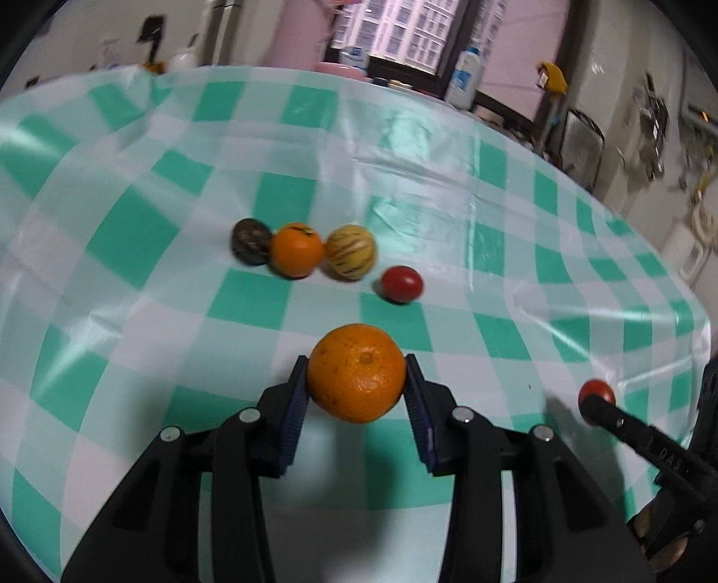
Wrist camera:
the spot at (453,193) depth (from camera):
28 centimeters.
greater camera distance (the spot at (484,419), the spot at (487,377)):
The spot at (487,377).
lens-to-spot at (389,405) distance:
10 centimeters.
the spot at (123,338) vs the spot at (491,87) farther:
The spot at (491,87).
camera-to-spot at (192,229) distance:
18 centimeters.
the spot at (491,87) ↔ the spot at (453,193) distance:
90 centimeters.
